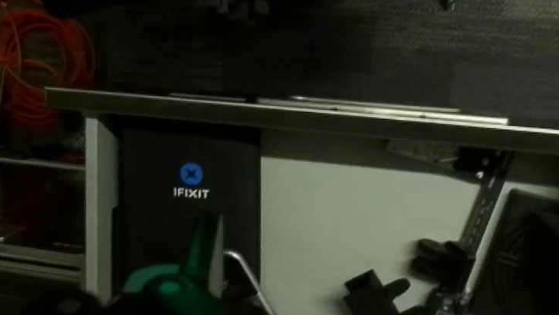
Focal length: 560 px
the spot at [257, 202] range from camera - 0.529 metres.
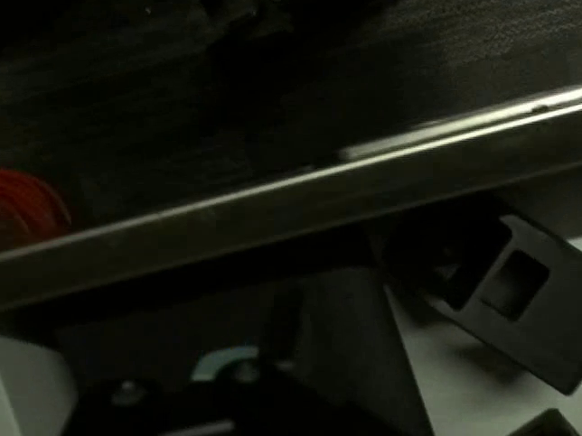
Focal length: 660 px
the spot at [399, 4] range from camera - 0.982 metres.
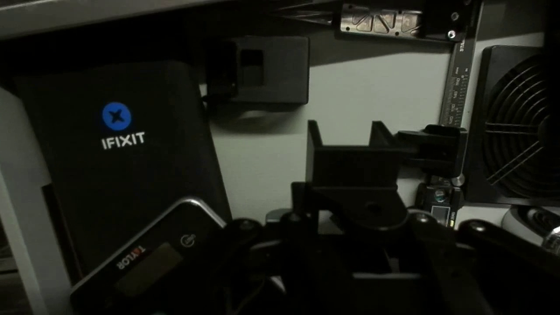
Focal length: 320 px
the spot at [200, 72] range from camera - 0.266 metres.
